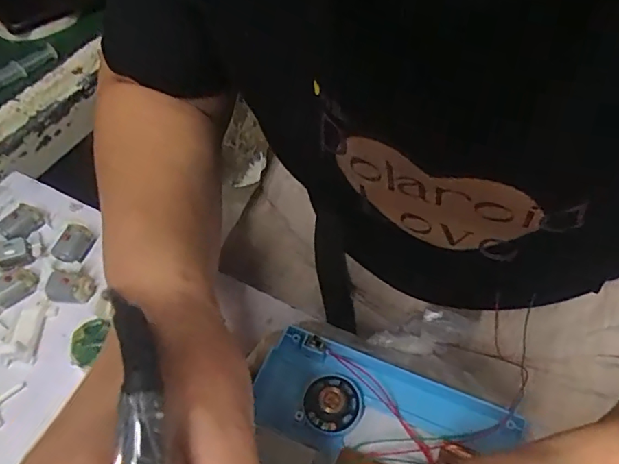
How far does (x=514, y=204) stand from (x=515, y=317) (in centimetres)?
17.8

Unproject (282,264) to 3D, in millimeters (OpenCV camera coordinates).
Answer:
(-23, 28, 441)

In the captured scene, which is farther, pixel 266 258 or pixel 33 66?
pixel 33 66

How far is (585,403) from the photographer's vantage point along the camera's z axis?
409 millimetres

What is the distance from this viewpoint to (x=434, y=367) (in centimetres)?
27.8

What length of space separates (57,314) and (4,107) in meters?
0.223

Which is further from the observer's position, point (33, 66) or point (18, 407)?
point (33, 66)

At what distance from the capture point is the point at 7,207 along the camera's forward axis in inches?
16.23

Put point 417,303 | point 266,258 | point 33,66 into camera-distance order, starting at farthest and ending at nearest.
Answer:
point 33,66 > point 266,258 > point 417,303

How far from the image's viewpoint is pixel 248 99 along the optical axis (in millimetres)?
365

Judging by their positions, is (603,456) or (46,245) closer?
(603,456)

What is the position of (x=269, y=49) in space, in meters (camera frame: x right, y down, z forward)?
(-0.028, -0.127, 0.363)

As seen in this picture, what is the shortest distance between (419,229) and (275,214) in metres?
0.212

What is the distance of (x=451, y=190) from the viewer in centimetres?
24.0

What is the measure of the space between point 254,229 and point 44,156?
20.0 centimetres

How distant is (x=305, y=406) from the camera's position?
0.266 meters

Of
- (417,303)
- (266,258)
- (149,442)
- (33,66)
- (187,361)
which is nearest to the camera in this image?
(149,442)

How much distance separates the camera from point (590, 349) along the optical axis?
40.1cm

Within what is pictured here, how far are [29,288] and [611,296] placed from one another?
16.64 inches

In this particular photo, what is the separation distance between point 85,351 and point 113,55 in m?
0.187

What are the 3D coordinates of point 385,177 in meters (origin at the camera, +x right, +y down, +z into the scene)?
(0.038, -0.027, 0.258)

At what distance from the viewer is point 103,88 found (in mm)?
341

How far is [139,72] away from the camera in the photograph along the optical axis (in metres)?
0.331
